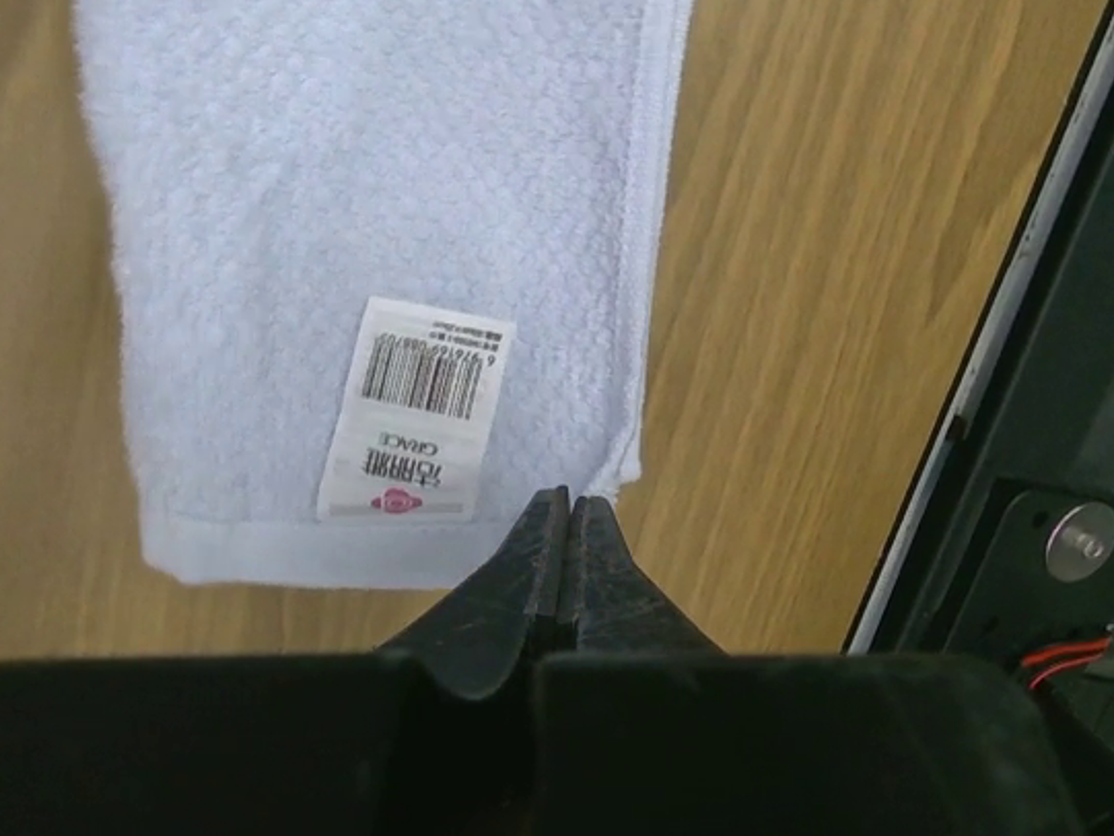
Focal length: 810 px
Query: How much length does the small white label at pixel (414, 427) have?
Result: About 5.0 cm.
Query: Quick check: width of the small white label at pixel (414, 427)?
Result: Best guess: 3.3 cm.
Query: If you stretched a string from the towel at pixel (349, 110) straight to the small white label at pixel (414, 427), how long would it be?
Result: Approximately 6.9 cm.
Query: Estimate the distance from the camera to the towel at pixel (349, 110).
Result: The camera is 16.6 cm from the towel at pixel (349, 110).
